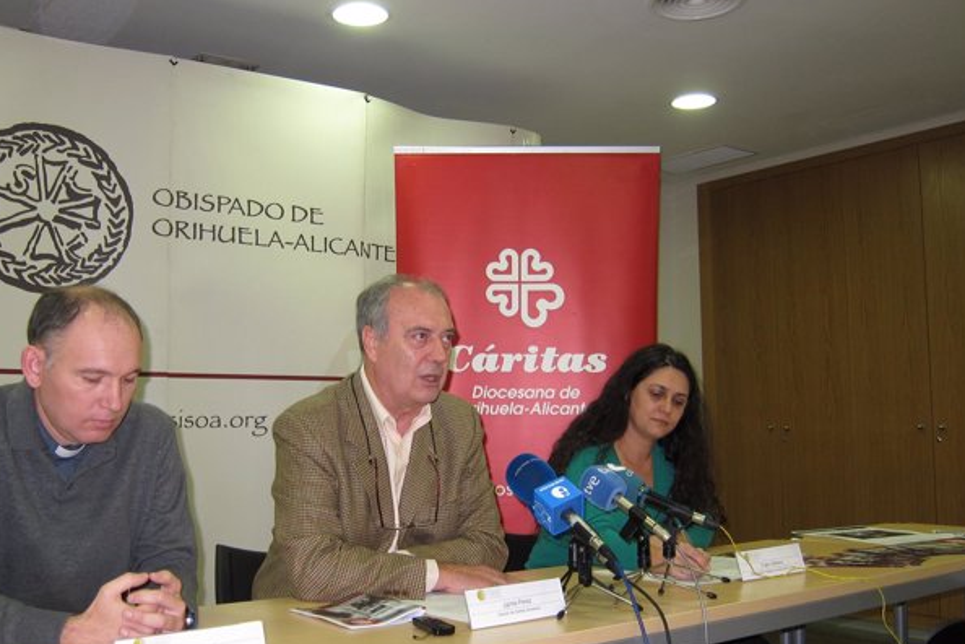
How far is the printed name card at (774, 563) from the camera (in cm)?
243.2
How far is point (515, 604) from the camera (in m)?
1.801
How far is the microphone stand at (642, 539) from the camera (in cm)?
193.3
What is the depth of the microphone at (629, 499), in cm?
198.3
